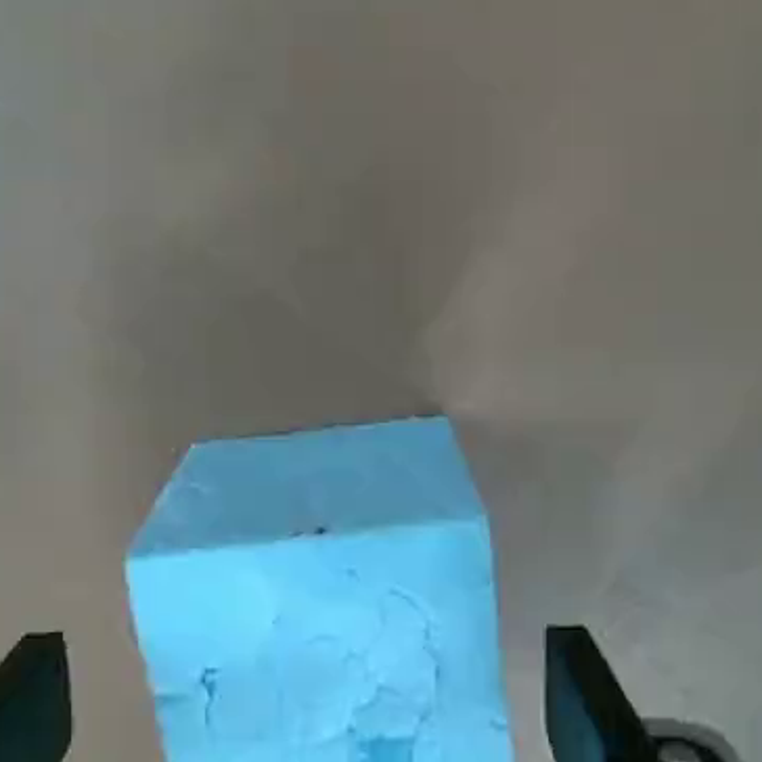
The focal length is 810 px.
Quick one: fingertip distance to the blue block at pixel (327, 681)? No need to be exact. Around 2 cm
